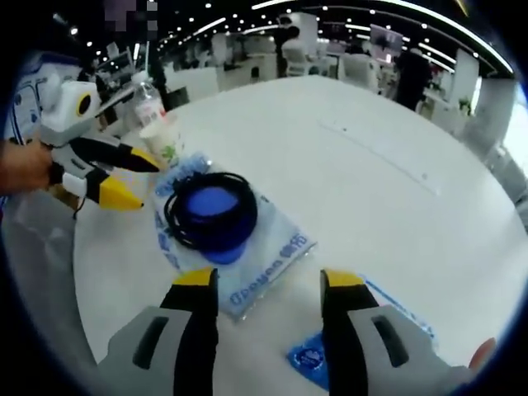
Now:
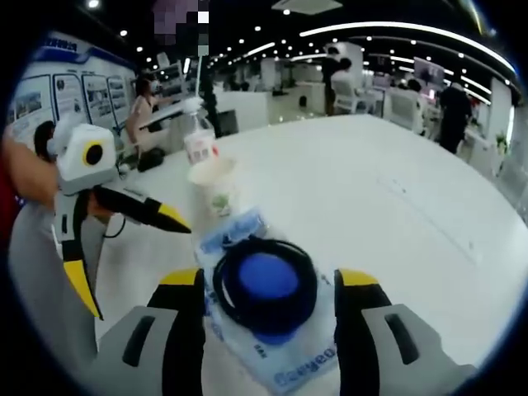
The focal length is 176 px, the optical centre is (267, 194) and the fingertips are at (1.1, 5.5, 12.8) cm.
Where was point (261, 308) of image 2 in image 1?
[208, 229]
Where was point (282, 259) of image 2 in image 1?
[225, 188]
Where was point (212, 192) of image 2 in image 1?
[160, 144]
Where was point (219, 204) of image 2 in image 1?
[167, 154]
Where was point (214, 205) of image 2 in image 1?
[163, 156]
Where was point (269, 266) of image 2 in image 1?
[213, 195]
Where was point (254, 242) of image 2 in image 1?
[199, 178]
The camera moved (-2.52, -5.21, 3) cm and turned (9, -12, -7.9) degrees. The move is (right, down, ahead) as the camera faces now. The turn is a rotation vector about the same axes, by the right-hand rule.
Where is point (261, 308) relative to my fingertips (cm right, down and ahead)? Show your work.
Match in image 1: (208, 229)
Lens distortion: too large to triangulate
Depth ≈ 14.1 cm
Right of the camera ≈ -0.5 cm
Down from the camera ≈ 10.8 cm
Offset = (right, down, depth) − fingertips = (-0.5, 10.8, 14.1) − (1.1, 5.5, 12.8) = (-1.6, 5.3, 1.3) cm
Between the fingers? no
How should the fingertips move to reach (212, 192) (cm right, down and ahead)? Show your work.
Match in image 1: (160, 144)
Lens distortion: too large to triangulate
Depth ≈ 21.3 cm
Right of the camera ≈ -6.9 cm
Down from the camera ≈ -0.3 cm
Offset = (right, down, depth) − fingertips = (-6.9, -0.3, 21.3) − (1.1, 5.5, 12.8) = (-8.0, -5.8, 8.5) cm
Between the fingers? no
